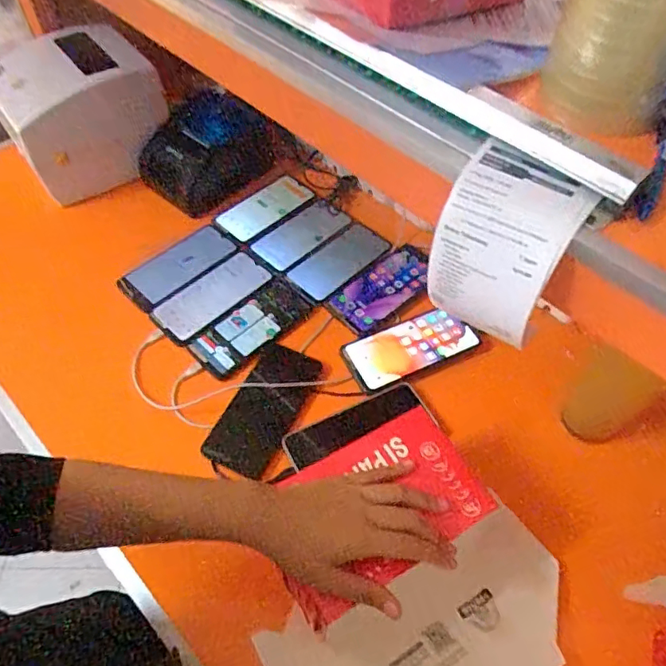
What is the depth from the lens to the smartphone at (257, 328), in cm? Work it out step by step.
Edge pixels: (202, 367), (300, 292)
Actual span across the line of sight ≈ 16.3 cm
Span in pixels = √((300 − 202)² + (367 − 292)²) = 123 px
Focal length ≈ 530 px
Depth = focal length × actual span ÷ span in pixels = 530 × 16.3 ÷ 123 = 70.2 cm
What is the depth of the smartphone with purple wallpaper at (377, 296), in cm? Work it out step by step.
Edge pixels: (343, 322), (425, 253)
Actual span across the line of sight ≈ 14.9 cm
Span in pixels = √((425 − 343)² + (322 − 253)²) = 107 px
Depth = focal length × actual span ÷ span in pixels = 530 × 14.9 ÷ 107 = 73.8 cm
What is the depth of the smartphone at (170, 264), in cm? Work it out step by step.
Edge pixels: (129, 298), (222, 233)
Actual span across the line of sight ≈ 16.2 cm
Span in pixels = √((222 − 129)² + (298 − 233)²) = 113 px
Depth = focal length × actual span ÷ span in pixels = 530 × 16.2 ÷ 113 = 76.0 cm
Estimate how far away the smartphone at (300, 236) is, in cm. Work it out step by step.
Edge pixels: (263, 261), (337, 210)
Actual span across the line of sight ≈ 13.6 cm
Span in pixels = √((337 − 263)² + (261 − 210)²) = 90 px
Depth = focal length × actual span ÷ span in pixels = 530 × 13.6 ÷ 90 = 80.1 cm
